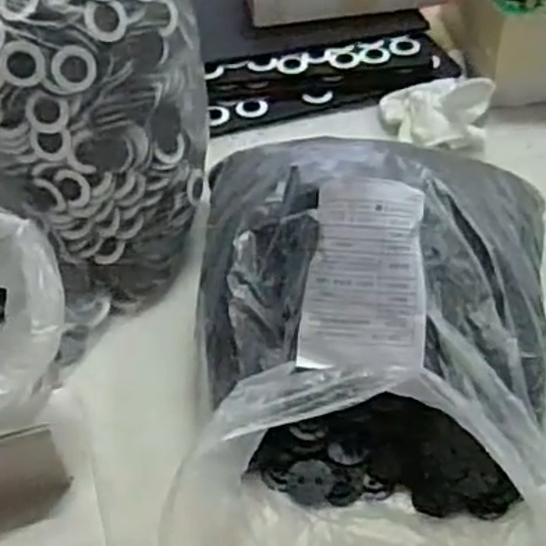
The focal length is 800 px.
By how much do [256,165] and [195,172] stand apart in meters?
0.05

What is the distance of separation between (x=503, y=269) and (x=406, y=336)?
0.08 meters

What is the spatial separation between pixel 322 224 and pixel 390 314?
0.06 m

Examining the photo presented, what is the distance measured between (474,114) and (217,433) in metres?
0.44

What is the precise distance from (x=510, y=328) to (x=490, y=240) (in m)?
0.06

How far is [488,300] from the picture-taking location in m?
0.47

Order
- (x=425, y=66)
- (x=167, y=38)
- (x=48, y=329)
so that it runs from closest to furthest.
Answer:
(x=48, y=329)
(x=167, y=38)
(x=425, y=66)

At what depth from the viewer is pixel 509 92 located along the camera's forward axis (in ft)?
2.50

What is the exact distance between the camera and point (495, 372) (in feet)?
1.44

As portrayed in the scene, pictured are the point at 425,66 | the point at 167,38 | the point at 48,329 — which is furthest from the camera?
the point at 425,66

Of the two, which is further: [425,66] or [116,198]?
[425,66]

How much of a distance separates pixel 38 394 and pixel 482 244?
11.48 inches

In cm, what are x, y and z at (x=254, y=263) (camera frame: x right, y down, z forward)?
(-1.1, -0.5, 49.7)

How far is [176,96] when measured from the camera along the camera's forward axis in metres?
0.55

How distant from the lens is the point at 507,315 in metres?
0.47

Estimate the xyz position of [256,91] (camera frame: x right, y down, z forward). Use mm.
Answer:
(-14, -169, 751)

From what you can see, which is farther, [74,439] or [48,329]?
[74,439]

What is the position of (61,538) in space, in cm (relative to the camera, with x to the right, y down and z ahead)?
(-11.6, 14.6, 44.3)

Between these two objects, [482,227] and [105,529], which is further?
[482,227]

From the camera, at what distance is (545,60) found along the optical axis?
29.34 inches

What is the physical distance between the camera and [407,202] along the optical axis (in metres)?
0.45

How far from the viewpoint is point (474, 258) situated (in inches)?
19.02

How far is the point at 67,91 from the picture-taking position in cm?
49.8
